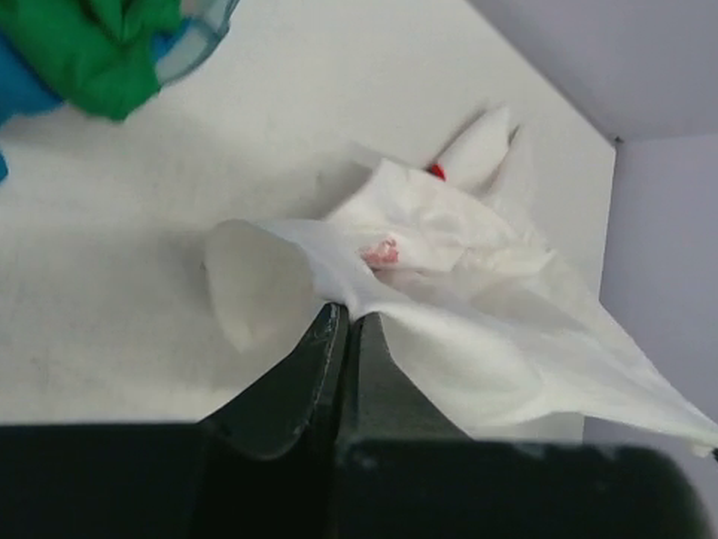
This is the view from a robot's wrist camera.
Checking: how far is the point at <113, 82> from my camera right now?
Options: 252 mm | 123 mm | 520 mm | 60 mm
252 mm
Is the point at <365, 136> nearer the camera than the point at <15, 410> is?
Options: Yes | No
No
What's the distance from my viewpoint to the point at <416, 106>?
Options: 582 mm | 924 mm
582 mm
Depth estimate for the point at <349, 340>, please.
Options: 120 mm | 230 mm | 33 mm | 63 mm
120 mm
